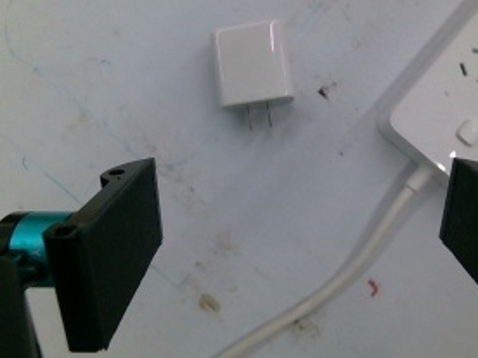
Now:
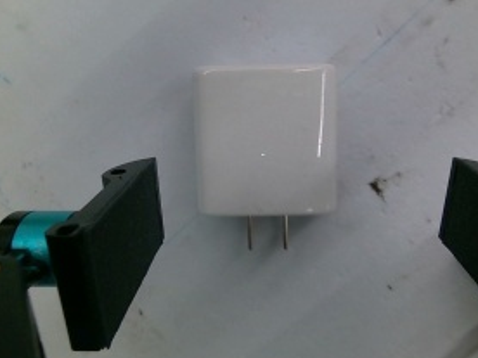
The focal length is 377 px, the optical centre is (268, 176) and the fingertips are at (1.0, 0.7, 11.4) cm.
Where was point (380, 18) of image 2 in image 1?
out of view
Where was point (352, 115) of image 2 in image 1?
[302, 53]
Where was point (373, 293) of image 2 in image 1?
[331, 158]
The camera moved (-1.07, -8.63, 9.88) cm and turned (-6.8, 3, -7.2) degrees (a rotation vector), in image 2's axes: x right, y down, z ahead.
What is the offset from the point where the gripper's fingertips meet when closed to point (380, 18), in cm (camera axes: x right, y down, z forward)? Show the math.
Match in image 1: out of view, so can't triangulate
Depth by eye ≈ 14.2 cm
Right of the camera = (x - centre x) × depth / focal length = (380 - 268) × 14.2 / 377 = 4.2 cm
Down from the camera = (y - centre y) × depth / focal length = (18 - 176) × 14.2 / 377 = -6.0 cm
Offset = (right, down, depth) - fingertips = (4.2, -6.0, 14.2) - (1.0, 0.7, 11.4) = (3.2, -6.7, 2.8) cm
If I closed now, would that point be between the fingertips? no
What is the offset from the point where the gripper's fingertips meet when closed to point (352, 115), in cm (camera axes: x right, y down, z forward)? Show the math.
Match in image 1: (302, 53)
Lens distortion: small
With the camera's turn undone = (302, 53) rotated by (6.8, -3, 7.2) degrees = (302, 6)
Disparity in y = 6 - 115 = -109 px
Pixels from centre = 6 - 176 = -170 px
Depth = (focal length × move down - pixels from centre × move ahead) / disparity = (377 × (-8.63) - (-170) × 9.88) / (-109) = (-3253.51 - (-1679.6)) / (-109) = -1573.91 / (-109) = 14.4 cm
Right of the camera = (x - centre x) × depth / focal length = (352 - 268) × 14.4 / 377 = 3.2 cm
Down from the camera = (y - centre y) × depth / focal length = (115 - 176) × 14.4 / 377 = -2.3 cm
Offset = (right, down, depth) - fingertips = (3.2, -2.3, 14.4) - (1.0, 0.7, 11.4) = (2.2, -3.0, 3.0) cm
If I closed now, would that point be between the fingertips? no
